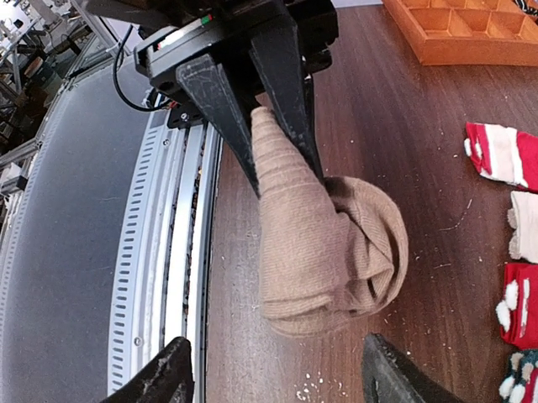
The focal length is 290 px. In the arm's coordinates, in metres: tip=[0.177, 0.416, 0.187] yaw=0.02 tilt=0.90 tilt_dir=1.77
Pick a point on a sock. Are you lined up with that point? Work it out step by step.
Sock: at (503, 153)
Where the gripper would land, going straight down: (319, 340)
Error right in the image ≈ 0.236 m
Error up in the image ≈ 0.164 m
Image right, in the arm's axes = (cos(yaw), sin(yaw)) = (cos(0.02), sin(0.02)) = (1.000, 0.020)
Image up, in the arm's axes = (-sin(yaw), cos(yaw)) = (-0.020, 1.000)
Move = error right × image right + error up × image up = 0.236 × (1.000, 0.020) + 0.164 × (-0.020, 1.000) = (0.233, 0.169) m
Target = tip + move = (0.177, 0.416) + (0.233, 0.169) = (0.410, 0.585) m
Length of the move = √(0.233² + 0.169²) = 0.288 m
Lined up (within 0.02 m)? 0.288 ≥ 0.02, so no
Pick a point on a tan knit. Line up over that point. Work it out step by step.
Tan knit: at (333, 251)
Where the gripper would land, going straight down: (319, 340)
Error right in the image ≈ 0.022 m
Error up in the image ≈ 0.037 m
Image right, in the arm's axes = (cos(yaw), sin(yaw)) = (cos(0.02), sin(0.02)) = (1.000, 0.020)
Image up, in the arm's axes = (-sin(yaw), cos(yaw)) = (-0.020, 1.000)
Move = error right × image right + error up × image up = 0.022 × (1.000, 0.020) + 0.037 × (-0.020, 1.000) = (0.021, 0.037) m
Target = tip + move = (0.177, 0.416) + (0.021, 0.037) = (0.198, 0.453) m
Length of the move = √(0.021² + 0.037²) = 0.043 m
Lined up before moving (within 0.02 m)? 0.043 ≥ 0.02, so no
